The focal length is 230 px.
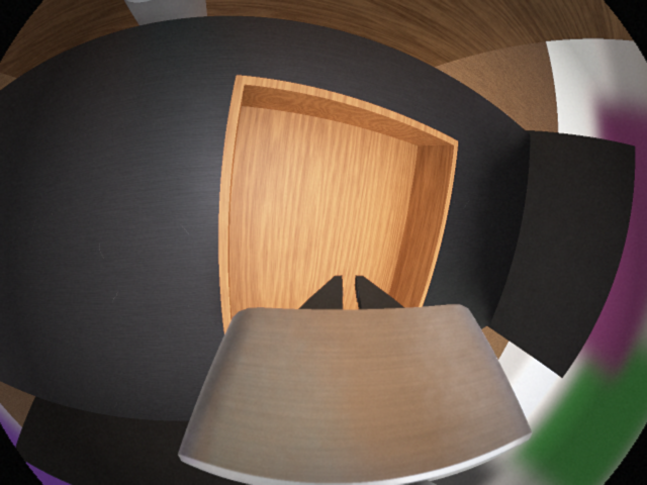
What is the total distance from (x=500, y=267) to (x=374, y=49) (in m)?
0.518

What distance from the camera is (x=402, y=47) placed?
0.522m

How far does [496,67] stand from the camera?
1202 millimetres

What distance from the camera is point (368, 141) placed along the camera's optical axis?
0.221 meters

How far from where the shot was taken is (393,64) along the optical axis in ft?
0.669

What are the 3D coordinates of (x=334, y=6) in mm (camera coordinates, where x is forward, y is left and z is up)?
(352, -26, 580)

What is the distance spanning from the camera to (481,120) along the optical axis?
0.279 m

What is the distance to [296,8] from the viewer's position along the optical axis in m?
0.361

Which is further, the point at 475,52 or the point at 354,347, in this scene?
the point at 475,52

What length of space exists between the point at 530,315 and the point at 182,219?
720 mm

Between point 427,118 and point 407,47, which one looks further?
point 407,47

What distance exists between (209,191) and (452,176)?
236 millimetres

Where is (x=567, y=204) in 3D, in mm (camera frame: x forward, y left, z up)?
(299, -543, 84)

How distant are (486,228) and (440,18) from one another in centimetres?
53.5

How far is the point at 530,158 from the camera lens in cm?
37.4

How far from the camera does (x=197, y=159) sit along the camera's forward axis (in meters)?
0.172

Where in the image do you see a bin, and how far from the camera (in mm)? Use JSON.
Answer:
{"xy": [327, 197], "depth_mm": 224}

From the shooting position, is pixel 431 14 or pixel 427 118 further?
pixel 431 14
